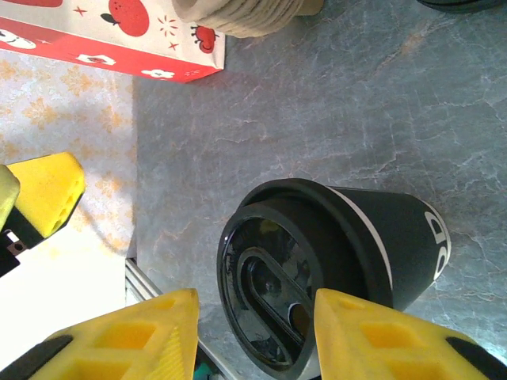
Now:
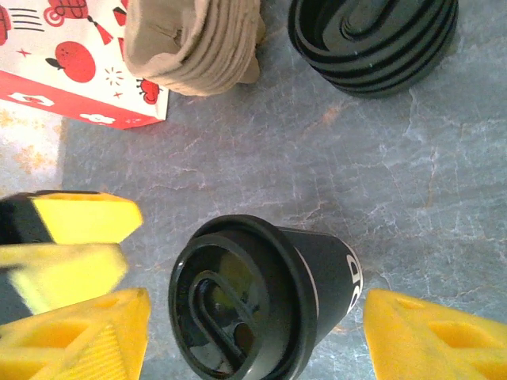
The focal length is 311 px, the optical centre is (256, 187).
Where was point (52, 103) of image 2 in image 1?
[114, 61]
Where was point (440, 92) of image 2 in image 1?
out of view
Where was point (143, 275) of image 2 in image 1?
[212, 227]
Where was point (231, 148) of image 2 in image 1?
[293, 94]
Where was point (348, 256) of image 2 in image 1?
[428, 213]
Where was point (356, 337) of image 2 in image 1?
[435, 306]
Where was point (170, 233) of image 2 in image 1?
[234, 187]
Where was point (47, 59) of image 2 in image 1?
[102, 15]
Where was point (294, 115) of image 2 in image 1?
[365, 48]
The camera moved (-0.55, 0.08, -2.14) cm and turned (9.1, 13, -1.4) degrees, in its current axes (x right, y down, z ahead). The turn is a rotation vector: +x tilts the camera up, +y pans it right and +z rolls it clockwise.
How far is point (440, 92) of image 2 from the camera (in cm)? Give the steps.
In image 1: out of view, so can't triangulate
Estimated depth ≈ 20.3 cm
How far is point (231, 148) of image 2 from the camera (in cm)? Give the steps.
In image 1: (293, 94)
Lens distortion: small
Without the rotation = (293, 94) rotated by (-9.1, -13, 1.4) degrees = (224, 146)
Parallax in x = 224 - 231 = -7 px, too small to triangulate
Estimated depth ≈ 31.6 cm
